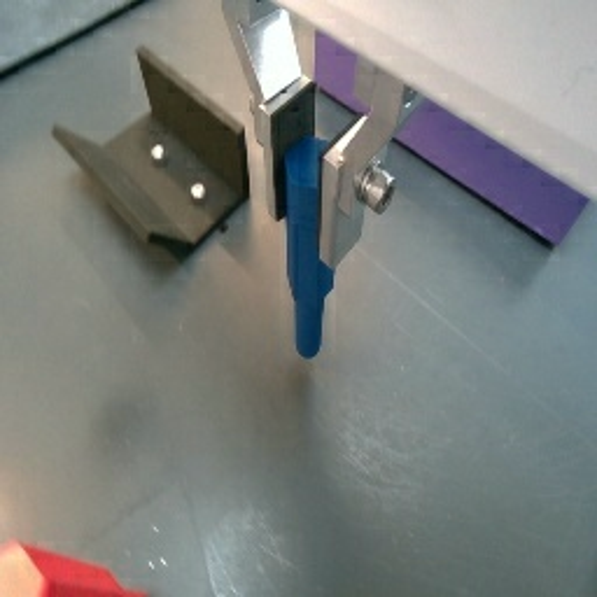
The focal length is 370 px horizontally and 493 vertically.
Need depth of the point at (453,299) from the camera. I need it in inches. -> 9.7 in
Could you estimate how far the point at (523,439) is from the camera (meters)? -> 0.205 m
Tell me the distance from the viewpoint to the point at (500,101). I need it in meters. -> 0.064 m
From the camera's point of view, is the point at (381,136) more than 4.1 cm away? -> yes
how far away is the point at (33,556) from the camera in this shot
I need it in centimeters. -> 9.5 cm
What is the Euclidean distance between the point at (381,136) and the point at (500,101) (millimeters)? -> 40 mm
